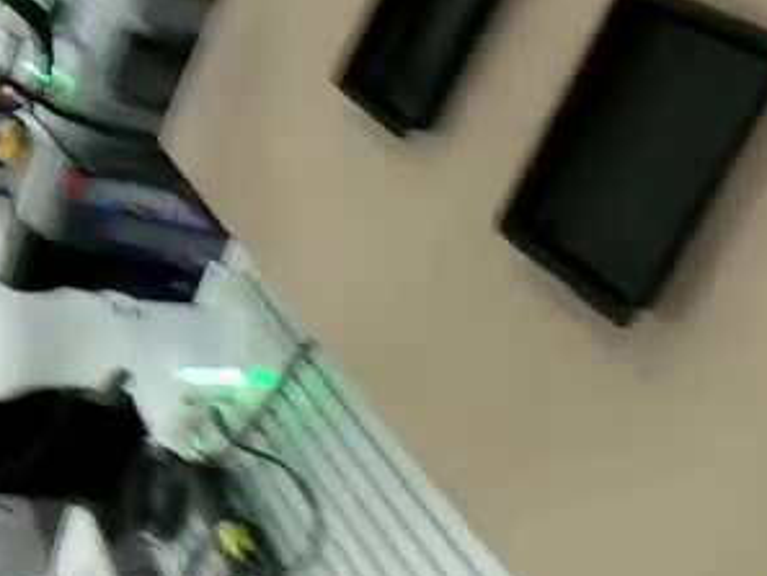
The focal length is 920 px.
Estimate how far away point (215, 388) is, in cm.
107.0
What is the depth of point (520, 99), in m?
0.66
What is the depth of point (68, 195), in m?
2.06
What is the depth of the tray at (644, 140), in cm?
56.1
